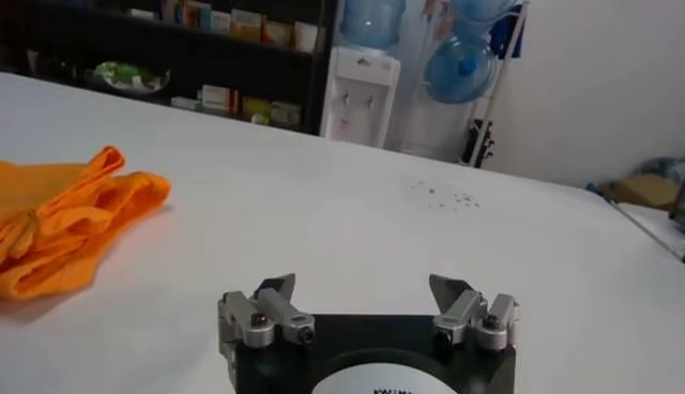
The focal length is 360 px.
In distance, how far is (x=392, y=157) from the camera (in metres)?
0.65

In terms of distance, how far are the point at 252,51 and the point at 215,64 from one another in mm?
213

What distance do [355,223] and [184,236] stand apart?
189 millimetres

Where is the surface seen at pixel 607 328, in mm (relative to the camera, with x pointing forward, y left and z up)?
(337, -250, -122)

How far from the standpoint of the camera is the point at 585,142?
185.9 cm

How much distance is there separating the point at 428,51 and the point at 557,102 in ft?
2.62

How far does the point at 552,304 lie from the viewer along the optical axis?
0.36 meters

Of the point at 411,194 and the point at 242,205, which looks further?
the point at 411,194

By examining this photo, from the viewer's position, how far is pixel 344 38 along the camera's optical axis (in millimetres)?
1543

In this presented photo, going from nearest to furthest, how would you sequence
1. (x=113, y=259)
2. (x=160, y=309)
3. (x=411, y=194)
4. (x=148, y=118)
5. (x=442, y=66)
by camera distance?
1. (x=160, y=309)
2. (x=113, y=259)
3. (x=411, y=194)
4. (x=148, y=118)
5. (x=442, y=66)

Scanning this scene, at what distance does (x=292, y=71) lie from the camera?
1808 mm

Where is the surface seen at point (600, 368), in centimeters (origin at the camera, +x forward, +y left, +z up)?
(29.1, -21.1, -13.9)

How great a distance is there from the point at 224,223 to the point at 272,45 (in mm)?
1407

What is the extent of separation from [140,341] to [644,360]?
0.41m

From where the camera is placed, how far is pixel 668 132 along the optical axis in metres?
1.80

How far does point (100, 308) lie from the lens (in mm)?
257

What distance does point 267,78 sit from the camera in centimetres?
183.9

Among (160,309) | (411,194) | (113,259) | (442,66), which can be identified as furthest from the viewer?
(442,66)

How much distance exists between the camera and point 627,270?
44.2 cm

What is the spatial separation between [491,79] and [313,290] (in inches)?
53.99

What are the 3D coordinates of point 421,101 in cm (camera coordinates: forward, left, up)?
(185.8, -39.2, 52.4)

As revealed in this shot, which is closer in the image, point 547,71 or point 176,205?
point 176,205

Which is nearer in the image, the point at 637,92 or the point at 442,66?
the point at 442,66
